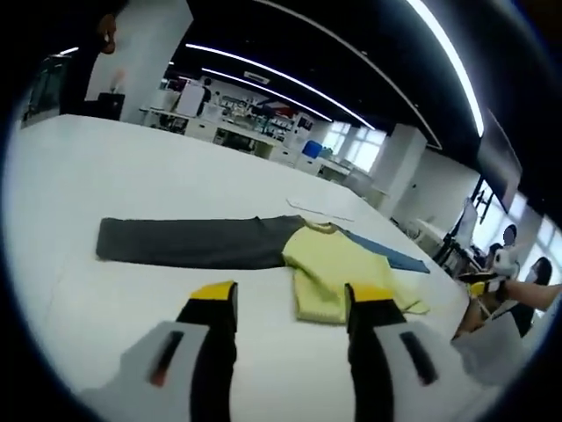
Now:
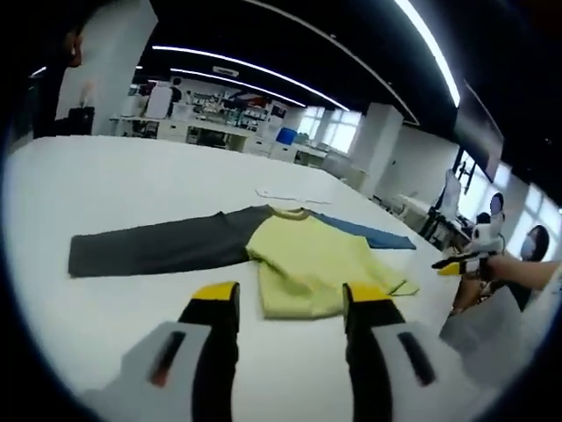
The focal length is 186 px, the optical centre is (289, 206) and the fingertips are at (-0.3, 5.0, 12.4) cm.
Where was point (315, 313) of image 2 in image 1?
[343, 318]
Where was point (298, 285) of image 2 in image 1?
[329, 292]
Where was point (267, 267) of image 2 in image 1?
[302, 274]
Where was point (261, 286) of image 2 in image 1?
[296, 290]
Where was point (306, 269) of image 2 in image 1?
[336, 279]
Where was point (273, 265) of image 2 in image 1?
[308, 273]
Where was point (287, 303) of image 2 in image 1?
[319, 308]
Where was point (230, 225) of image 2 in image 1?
[267, 231]
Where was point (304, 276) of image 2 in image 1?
[334, 285]
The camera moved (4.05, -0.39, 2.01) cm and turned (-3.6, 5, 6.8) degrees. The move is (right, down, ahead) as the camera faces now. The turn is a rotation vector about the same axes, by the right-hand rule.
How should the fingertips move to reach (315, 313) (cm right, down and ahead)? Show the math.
In image 1: (343, 318)
Lens distortion: too large to triangulate
Depth by eye ≈ 22.4 cm
Right of the camera ≈ 3.6 cm
Down from the camera ≈ 14.8 cm
From the fingertips = (right, down, depth) − fingertips = (3.6, 14.8, 22.4) − (-0.3, 5.0, 12.4) = (3.9, 9.8, 10.0) cm
Would the fingertips close on that exact spot? no
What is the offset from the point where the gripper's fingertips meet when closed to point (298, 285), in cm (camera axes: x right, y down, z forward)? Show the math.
In image 1: (329, 292)
Lens distortion: too large to triangulate
Depth by eye ≈ 25.2 cm
Right of the camera ≈ 1.3 cm
Down from the camera ≈ 11.4 cm
From the fingertips = (right, down, depth) − fingertips = (1.3, 11.4, 25.2) − (-0.3, 5.0, 12.4) = (1.6, 6.4, 12.8) cm
Would the fingertips close on that exact spot? no
